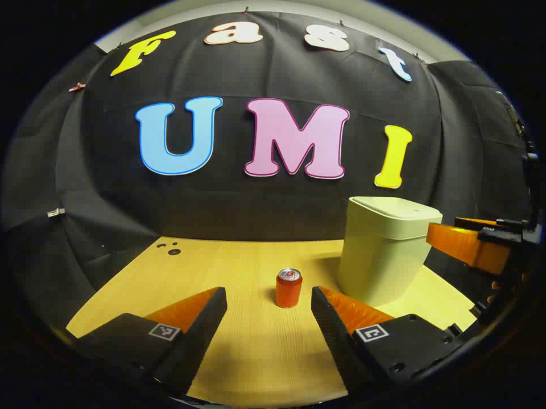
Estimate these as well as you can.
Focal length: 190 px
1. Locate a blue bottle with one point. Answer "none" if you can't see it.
none
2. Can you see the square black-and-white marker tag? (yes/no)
yes
